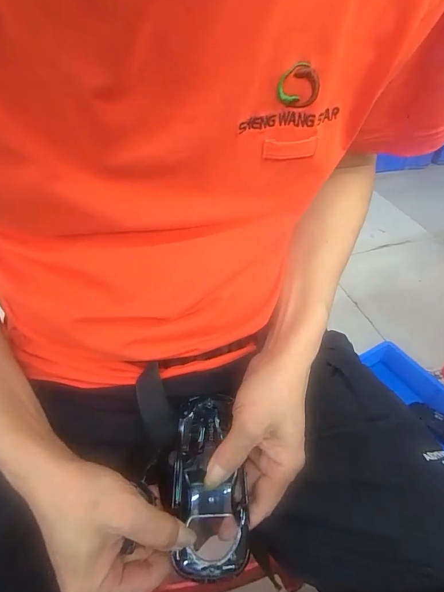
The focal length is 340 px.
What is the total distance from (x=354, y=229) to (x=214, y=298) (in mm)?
178

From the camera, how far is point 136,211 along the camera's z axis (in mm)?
238

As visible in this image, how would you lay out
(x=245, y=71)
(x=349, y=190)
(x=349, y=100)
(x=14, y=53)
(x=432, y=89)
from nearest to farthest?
(x=14, y=53) → (x=245, y=71) → (x=349, y=100) → (x=432, y=89) → (x=349, y=190)

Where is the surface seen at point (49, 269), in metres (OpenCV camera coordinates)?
(-0.126, -0.020, 0.252)

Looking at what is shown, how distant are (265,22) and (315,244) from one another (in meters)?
0.200

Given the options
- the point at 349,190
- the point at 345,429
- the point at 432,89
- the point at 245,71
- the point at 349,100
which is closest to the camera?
the point at 245,71

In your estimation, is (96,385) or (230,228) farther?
(96,385)

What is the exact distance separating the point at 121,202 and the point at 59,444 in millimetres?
195

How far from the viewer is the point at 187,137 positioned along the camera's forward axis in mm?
209

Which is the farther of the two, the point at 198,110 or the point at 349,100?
the point at 349,100

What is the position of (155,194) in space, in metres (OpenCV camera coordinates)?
(-0.045, -0.069, 0.234)

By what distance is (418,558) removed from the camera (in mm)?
246

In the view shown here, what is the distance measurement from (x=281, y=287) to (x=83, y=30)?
0.800 feet

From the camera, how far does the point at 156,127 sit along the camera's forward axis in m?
0.199

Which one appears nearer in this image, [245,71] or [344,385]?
[245,71]

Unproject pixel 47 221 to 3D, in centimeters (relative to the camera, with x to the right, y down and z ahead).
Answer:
(-11.2, -4.8, 22.3)

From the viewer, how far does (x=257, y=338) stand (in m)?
0.342

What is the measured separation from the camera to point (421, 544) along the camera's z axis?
24.9 cm

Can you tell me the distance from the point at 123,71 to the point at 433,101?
0.238m

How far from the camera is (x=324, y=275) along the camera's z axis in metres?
0.327

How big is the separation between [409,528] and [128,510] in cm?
20.9

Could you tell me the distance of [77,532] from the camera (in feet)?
0.743

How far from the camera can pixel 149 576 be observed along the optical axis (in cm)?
24.6
